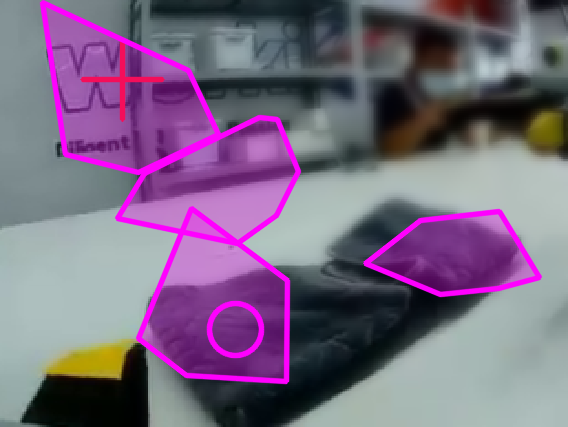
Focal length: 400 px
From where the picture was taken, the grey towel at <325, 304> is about 0.31 meters away.
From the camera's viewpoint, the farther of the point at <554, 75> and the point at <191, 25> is the point at <191, 25>.
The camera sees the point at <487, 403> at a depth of 0.20 meters.
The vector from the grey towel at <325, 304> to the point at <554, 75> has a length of 0.34 meters.
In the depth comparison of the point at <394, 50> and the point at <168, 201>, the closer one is the point at <168, 201>.
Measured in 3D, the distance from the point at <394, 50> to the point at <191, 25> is 1.68 meters.
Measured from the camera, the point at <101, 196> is 2.57 meters away.
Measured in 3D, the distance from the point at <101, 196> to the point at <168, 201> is 1.78 meters.
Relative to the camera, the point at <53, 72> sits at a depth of 2.26 meters.
